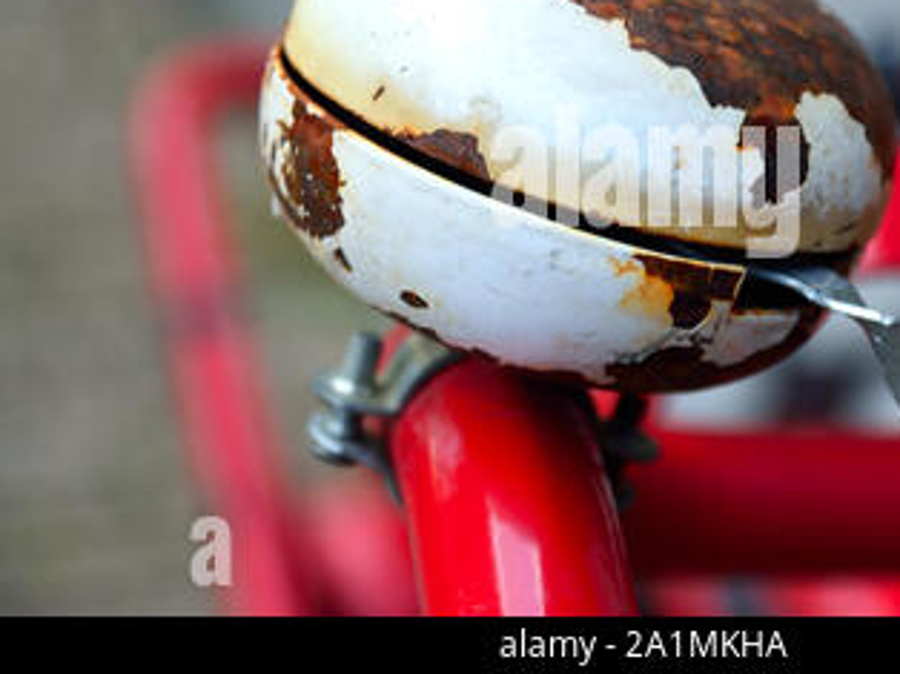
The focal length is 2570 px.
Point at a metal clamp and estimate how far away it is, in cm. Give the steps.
Location: (371, 400)
Endpoints: (325, 460), (419, 337)
Apparent size = √((419 - 325)² + (460 - 337)²) = 155 px
Physical size ≈ 1.8 cm
Distance = focal length · physical size / apparent size = 2570 · 1.8 / 155 = 29.8 cm
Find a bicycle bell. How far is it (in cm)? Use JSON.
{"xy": [594, 113], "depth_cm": 25.5}
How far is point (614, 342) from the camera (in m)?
0.265
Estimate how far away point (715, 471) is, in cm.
33.7
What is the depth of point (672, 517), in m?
0.334
